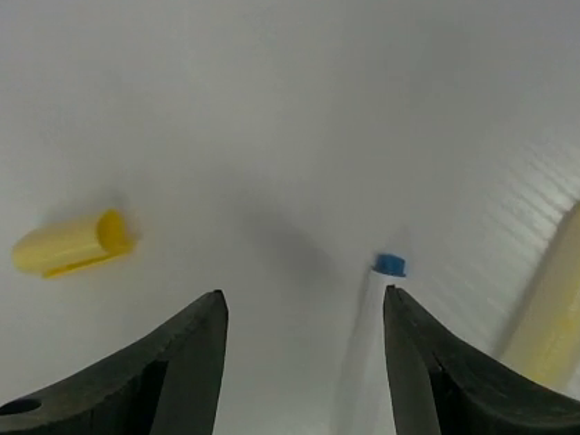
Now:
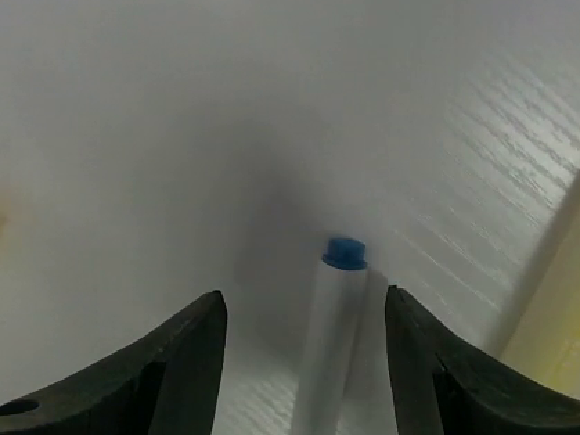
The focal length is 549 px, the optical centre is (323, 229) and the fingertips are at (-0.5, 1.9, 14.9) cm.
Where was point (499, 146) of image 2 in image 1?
[504, 191]
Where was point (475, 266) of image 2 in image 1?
[487, 280]
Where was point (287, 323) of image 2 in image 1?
[342, 321]
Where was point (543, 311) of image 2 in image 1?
[537, 312]
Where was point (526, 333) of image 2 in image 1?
[524, 329]
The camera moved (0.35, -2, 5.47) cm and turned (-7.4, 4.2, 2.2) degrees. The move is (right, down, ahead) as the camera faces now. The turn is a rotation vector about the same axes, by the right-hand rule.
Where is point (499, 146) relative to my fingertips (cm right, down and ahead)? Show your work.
In image 1: (504, 191)
Lens distortion: small
With the camera's turn undone = (504, 191) rotated by (7.4, -4.2, -2.2) degrees = (460, 114)
Disparity in x = 460 - 499 = -39 px
Pixels from centre = 460 - 323 = 137 px
Depth = (focal length · move right - pixels from centre · move ahead) / disparity = (549 · 0.35 - 137 · 5.47) / (-39) = (192.15 - 749.39) / (-39) = -557.24 / (-39) = 14.3 cm
Right of the camera = (x - centre x) · depth / focal length = (499 - 323) · 14.3 / 549 = 4.6 cm
Down from the camera = (y - centre y) · depth / focal length = (146 - 229) · 14.3 / 549 = -2.2 cm
Offset = (right, down, depth) - fingertips = (4.6, -2.2, 14.3) - (-0.5, 1.9, 14.9) = (5.1, -4.1, -0.6) cm
Between the fingers? no
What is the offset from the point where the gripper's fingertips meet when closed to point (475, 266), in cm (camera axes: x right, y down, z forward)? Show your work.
In image 1: (487, 280)
Lens distortion: small
With the camera's turn undone = (487, 280) rotated by (7.4, -4.2, -2.2) degrees = (444, 203)
Disparity in y = 203 - 266 = -63 px
Pixels from centre = 203 - 229 = -26 px
Depth = (focal length · move down - pixels from centre · move ahead) / disparity = (549 · (-2) - (-26) · 5.47) / (-63) = (-1098 - (-142.22)) / (-63) = -955.78 / (-63) = 15.2 cm
Right of the camera = (x - centre x) · depth / focal length = (475 - 323) · 15.2 / 549 = 4.2 cm
Down from the camera = (y - centre y) · depth / focal length = (266 - 229) · 15.2 / 549 = 1.0 cm
Offset = (right, down, depth) - fingertips = (4.2, 1.0, 15.2) - (-0.5, 1.9, 14.9) = (4.7, -0.9, 0.3) cm
Between the fingers? maybe
